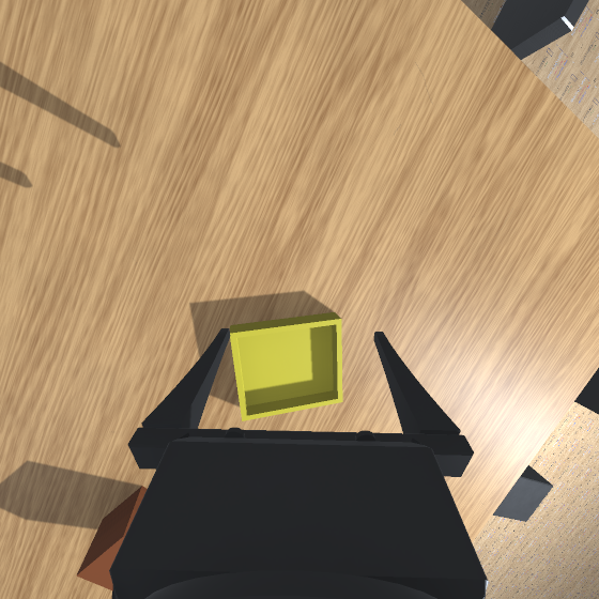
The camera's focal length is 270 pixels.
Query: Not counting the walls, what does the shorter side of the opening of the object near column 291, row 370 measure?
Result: 2.4 inches
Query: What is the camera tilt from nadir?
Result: 20°
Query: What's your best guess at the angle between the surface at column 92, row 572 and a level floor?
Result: 0°
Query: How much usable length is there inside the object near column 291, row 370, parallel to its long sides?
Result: 2.6 inches
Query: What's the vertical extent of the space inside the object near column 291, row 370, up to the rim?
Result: 0.4 inches
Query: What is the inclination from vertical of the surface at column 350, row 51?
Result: 90°
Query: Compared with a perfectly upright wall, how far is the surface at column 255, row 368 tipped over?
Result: 90°
